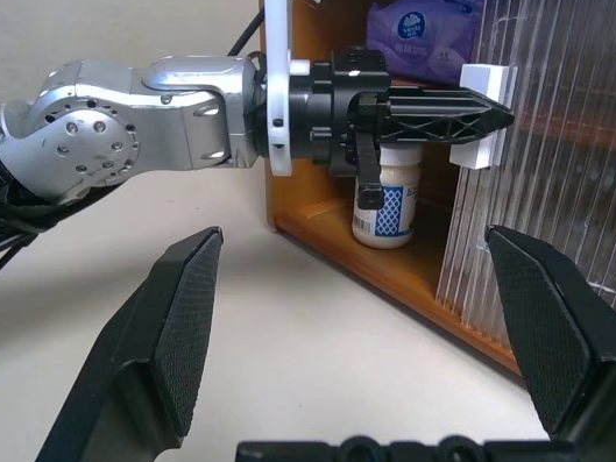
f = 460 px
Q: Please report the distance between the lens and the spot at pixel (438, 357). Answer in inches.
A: Looks like 12.6 in.
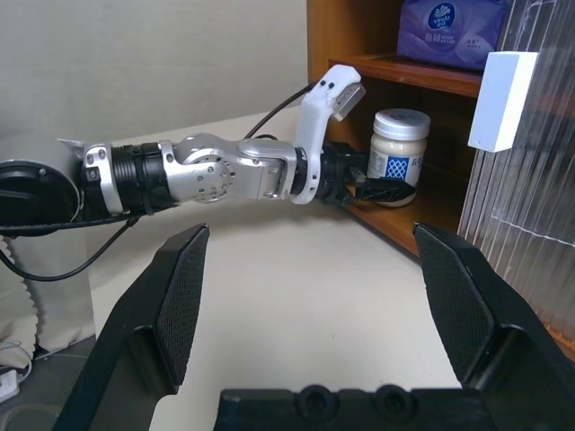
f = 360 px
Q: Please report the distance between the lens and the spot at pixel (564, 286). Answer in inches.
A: Looks like 9.2 in.
